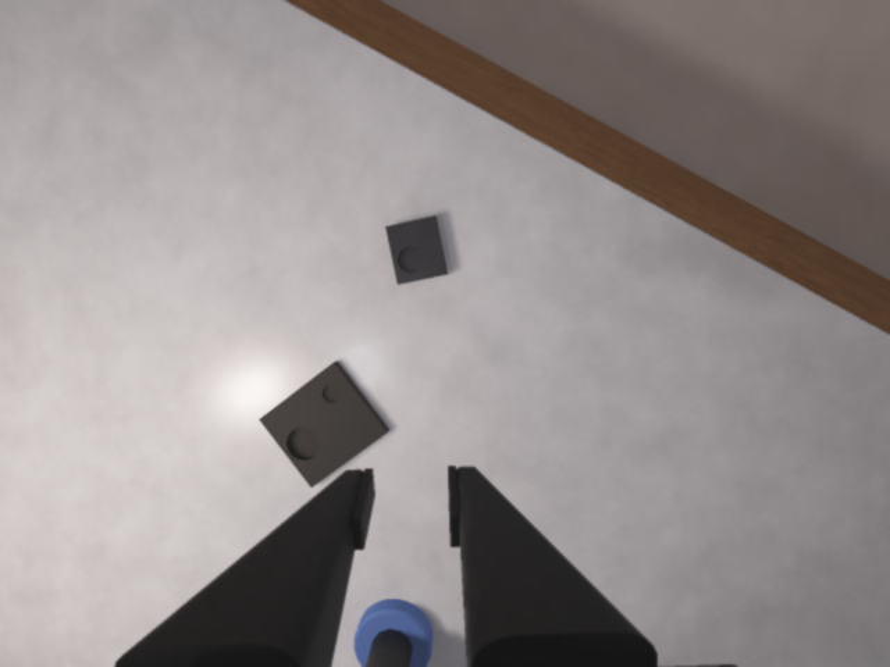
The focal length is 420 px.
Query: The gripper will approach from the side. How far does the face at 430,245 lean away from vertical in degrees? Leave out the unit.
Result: 90
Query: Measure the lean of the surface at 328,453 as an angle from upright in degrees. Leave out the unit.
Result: 90
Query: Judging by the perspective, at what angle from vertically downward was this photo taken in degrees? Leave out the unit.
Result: 6
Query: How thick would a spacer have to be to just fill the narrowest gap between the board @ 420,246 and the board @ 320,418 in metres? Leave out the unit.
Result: 0.111
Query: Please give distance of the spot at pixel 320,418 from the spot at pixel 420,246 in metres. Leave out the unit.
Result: 0.220
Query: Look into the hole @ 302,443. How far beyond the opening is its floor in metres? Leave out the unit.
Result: 0.008
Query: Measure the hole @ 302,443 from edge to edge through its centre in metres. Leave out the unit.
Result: 0.038
